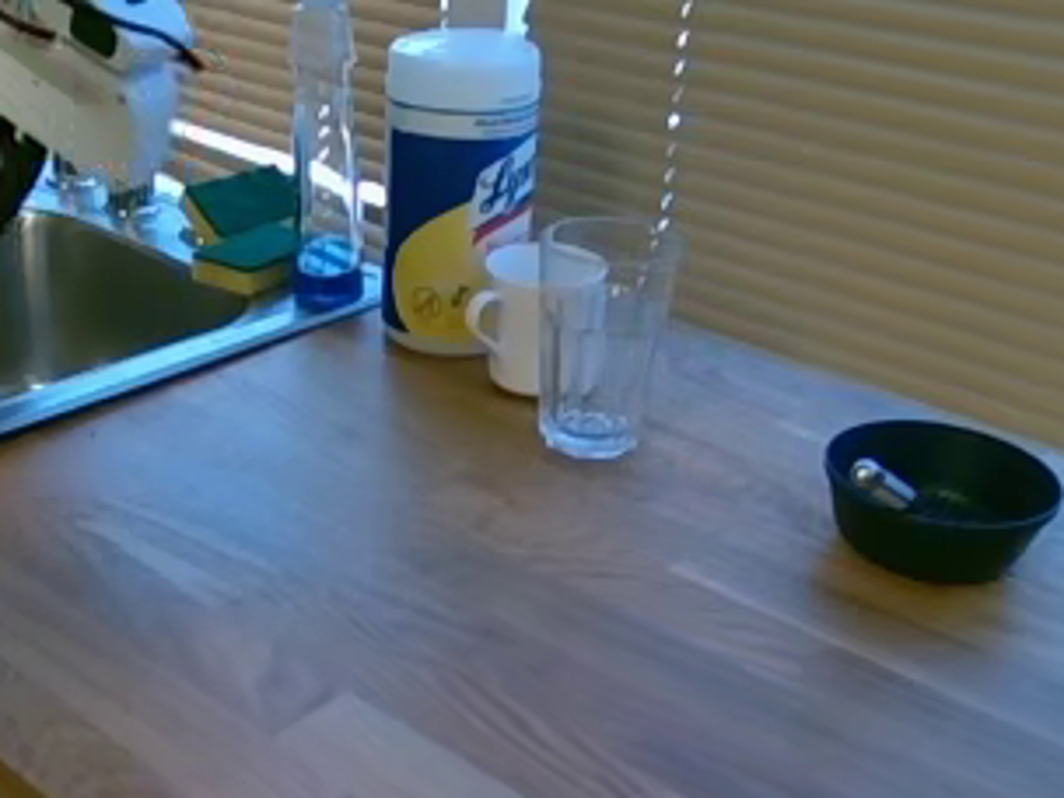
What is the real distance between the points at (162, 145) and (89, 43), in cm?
7.2
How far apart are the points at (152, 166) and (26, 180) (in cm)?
10.6
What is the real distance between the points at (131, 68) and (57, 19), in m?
0.049
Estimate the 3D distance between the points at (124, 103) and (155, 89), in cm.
2.0
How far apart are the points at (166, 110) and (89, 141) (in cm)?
5.2
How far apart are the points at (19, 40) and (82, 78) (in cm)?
4.7
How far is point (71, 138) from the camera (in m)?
0.814
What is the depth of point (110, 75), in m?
0.769
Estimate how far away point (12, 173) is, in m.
0.858
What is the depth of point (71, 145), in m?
0.816
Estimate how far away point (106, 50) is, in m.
0.756
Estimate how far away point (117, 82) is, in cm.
77.0
